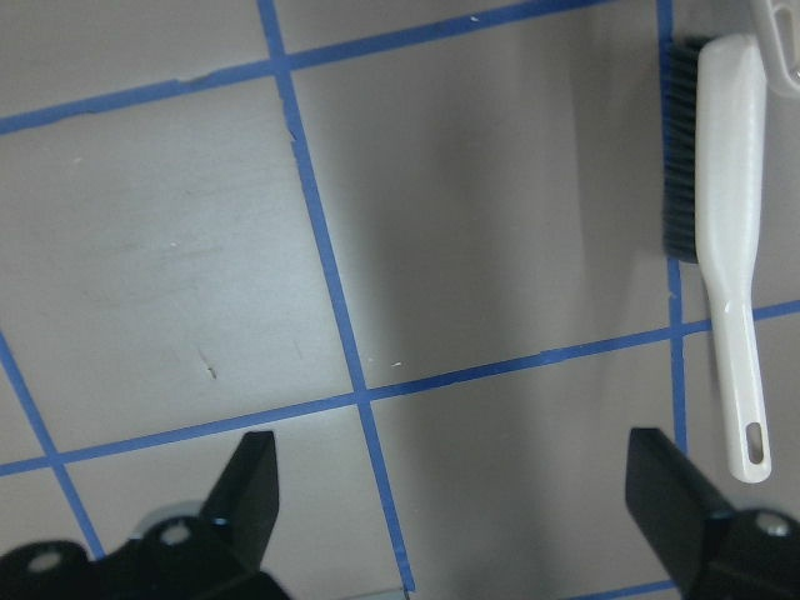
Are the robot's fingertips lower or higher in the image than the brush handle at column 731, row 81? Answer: Lower.
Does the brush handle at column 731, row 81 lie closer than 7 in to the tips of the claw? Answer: Nope.
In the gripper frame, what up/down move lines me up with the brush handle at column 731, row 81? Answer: 4.8 in up.
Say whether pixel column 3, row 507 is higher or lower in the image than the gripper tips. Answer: Lower.
